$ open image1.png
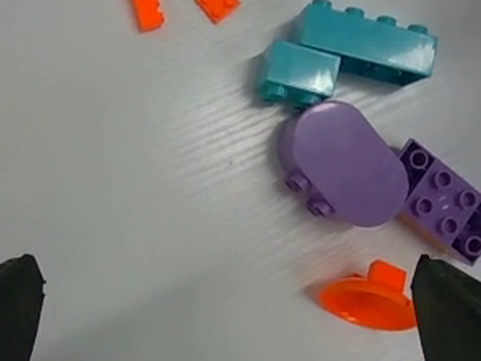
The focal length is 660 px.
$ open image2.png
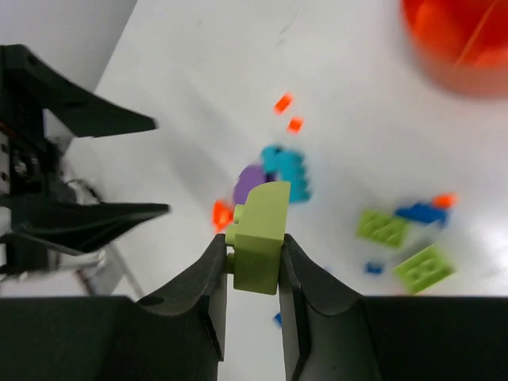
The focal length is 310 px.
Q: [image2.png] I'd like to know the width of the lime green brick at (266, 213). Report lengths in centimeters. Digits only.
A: 2.4
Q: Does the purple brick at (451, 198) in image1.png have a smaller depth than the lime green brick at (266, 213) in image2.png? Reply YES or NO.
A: NO
